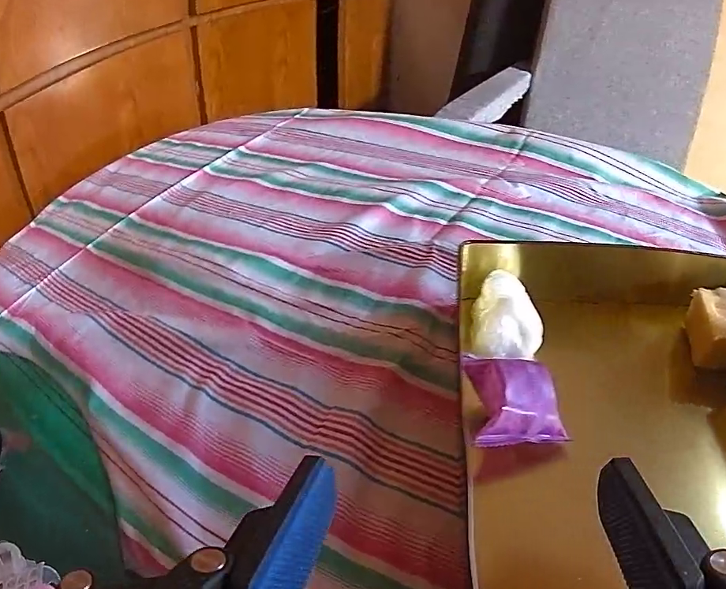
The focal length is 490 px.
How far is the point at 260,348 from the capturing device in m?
0.33

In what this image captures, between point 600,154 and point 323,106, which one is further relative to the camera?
point 323,106

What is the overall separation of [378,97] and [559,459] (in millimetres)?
1321

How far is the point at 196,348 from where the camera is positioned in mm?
334

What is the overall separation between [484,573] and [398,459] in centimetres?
7.9

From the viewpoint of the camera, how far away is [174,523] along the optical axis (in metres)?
0.23

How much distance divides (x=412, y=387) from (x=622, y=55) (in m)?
0.94

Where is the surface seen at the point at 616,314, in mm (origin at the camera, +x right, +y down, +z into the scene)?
(190, 13, 330)

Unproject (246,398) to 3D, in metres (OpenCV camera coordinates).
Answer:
(-0.074, 0.063, 0.294)

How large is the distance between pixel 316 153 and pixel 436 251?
25.7 cm

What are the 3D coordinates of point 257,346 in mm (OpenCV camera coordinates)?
(-74, 35, 333)

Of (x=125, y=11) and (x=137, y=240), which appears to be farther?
(x=125, y=11)

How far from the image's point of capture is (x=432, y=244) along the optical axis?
0.41 m

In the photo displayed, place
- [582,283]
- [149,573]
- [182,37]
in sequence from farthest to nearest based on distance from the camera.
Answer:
1. [182,37]
2. [582,283]
3. [149,573]

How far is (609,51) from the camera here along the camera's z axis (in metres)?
0.85

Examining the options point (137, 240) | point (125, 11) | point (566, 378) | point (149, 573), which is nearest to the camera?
point (149, 573)

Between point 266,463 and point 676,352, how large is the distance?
28.9 centimetres

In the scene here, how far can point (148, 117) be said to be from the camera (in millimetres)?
744

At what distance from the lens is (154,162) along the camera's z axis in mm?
621

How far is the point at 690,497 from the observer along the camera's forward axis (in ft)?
0.69

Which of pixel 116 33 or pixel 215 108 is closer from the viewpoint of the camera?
pixel 116 33

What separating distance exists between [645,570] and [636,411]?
0.739 feet

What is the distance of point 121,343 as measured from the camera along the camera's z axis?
34.1 centimetres
